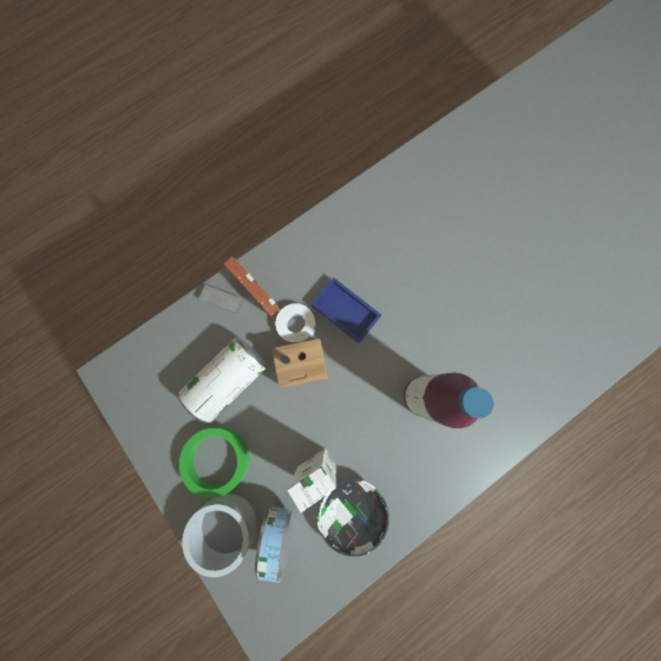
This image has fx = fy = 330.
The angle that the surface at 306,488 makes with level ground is 1 degree.
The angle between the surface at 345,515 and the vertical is 90 degrees.
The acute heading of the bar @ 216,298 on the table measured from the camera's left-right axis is 21 degrees.
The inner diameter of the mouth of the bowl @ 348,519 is 10 centimeters.
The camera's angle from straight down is 10 degrees.
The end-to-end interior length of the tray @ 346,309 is 9 centimeters.
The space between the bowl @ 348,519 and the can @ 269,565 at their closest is 4 centimeters.
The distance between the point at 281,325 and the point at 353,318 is 12 centimeters.
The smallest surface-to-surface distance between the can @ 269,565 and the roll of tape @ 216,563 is 2 centimeters.
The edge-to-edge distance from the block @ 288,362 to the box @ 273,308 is 6 centimeters.
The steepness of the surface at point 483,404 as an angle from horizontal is 0 degrees.
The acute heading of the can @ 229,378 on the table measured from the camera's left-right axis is 45 degrees.
